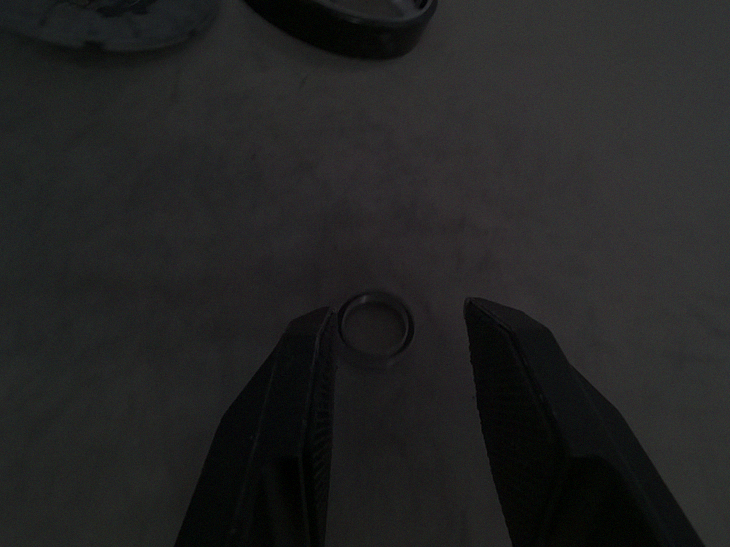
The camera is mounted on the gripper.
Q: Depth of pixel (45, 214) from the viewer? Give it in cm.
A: 12.5
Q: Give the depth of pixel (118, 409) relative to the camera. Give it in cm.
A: 10.2
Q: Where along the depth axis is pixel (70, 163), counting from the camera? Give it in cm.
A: 13.4
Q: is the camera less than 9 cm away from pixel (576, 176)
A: No.
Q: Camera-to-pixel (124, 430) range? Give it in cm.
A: 10.0
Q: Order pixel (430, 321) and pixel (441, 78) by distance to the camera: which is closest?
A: pixel (430, 321)
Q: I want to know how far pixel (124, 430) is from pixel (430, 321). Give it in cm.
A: 8.0
